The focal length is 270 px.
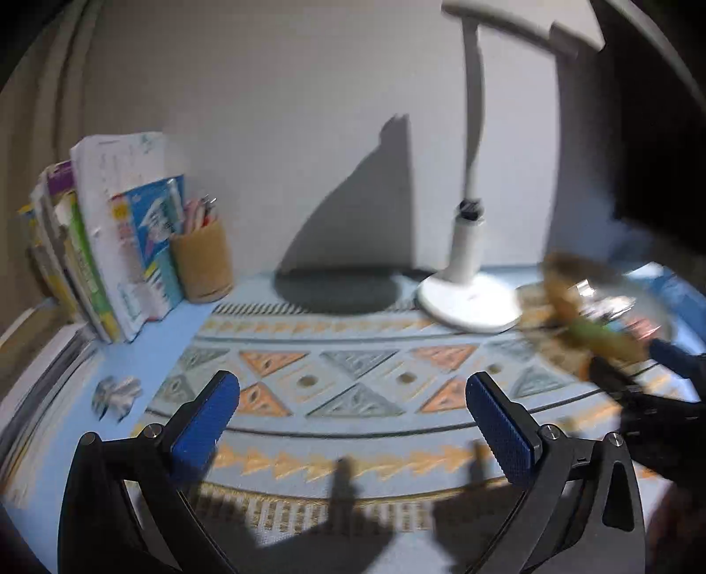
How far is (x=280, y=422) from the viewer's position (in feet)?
0.702

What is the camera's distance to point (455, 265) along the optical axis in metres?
0.375

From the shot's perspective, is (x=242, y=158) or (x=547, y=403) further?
(x=242, y=158)

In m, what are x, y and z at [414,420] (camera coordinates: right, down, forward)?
(0.056, 0.108, 0.212)

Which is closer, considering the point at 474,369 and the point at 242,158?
the point at 474,369

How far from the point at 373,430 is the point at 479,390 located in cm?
13.8

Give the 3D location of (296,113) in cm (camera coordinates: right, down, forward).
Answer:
(-8.1, -27.4, 33.8)

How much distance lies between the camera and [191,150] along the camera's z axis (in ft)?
1.177

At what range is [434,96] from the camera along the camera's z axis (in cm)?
31.5

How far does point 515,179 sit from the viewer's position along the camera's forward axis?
1.206 ft

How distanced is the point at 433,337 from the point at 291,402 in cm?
17.9

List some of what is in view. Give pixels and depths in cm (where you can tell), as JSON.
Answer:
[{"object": "bowl", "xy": [591, 305]}, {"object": "brown pencil cup", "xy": [203, 265], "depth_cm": 37.7}]

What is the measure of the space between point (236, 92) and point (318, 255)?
31.8 centimetres

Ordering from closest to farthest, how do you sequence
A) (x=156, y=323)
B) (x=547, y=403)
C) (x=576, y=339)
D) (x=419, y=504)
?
(x=419, y=504) → (x=547, y=403) → (x=576, y=339) → (x=156, y=323)

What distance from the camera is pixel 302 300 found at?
39.8 cm

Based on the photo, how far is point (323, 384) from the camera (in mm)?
255

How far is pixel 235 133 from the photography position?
350 mm

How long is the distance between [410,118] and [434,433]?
0.406m
